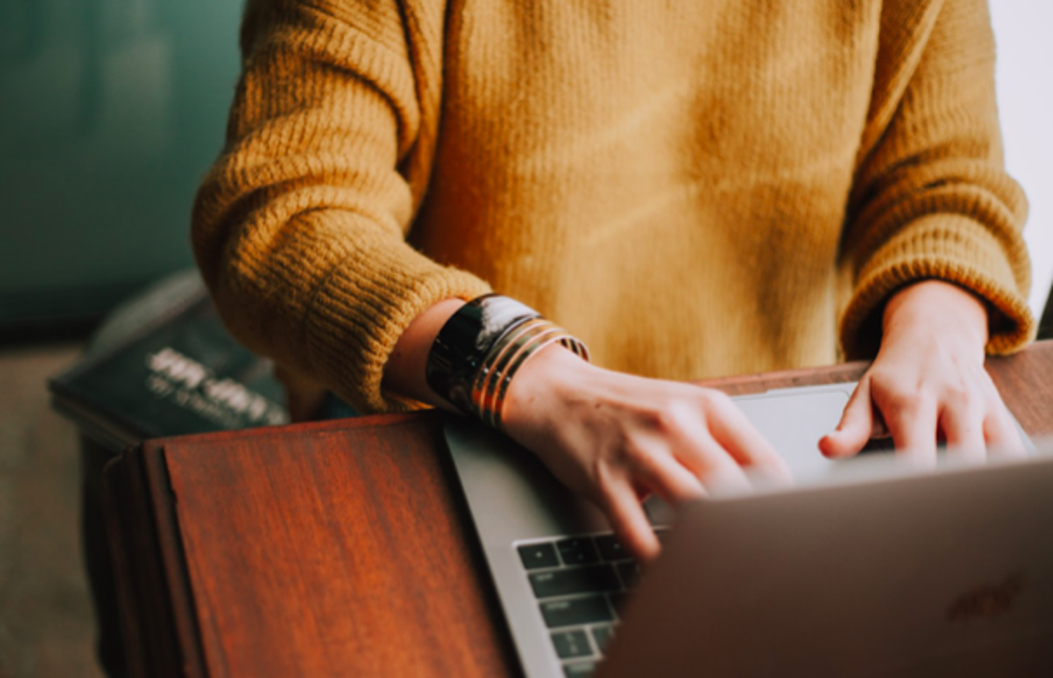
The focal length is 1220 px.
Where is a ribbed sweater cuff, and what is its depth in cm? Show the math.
Pixel: (940, 263)
Opposite edges: (855, 289), (1026, 277)
Size in the image = sqrt((1026 - 855)**2 + (289 - 277)**2) = 171 px
Actual size ~ 9.8 cm
Distance = focal length * actual size / size in the image = 1220 * 9.8 / 171 = 69.9 cm
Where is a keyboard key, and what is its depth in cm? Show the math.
Pixel: (574, 581)
Opposite edges: (530, 584), (617, 578)
Size in the image = sqrt((617 - 530)**2 + (584 - 578)**2) = 87 px
Actual size ~ 3.6 cm
Distance = focal length * actual size / size in the image = 1220 * 3.6 / 87 = 50.5 cm
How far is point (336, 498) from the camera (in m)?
0.537
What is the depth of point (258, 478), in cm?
54.0
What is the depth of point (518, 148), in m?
0.741
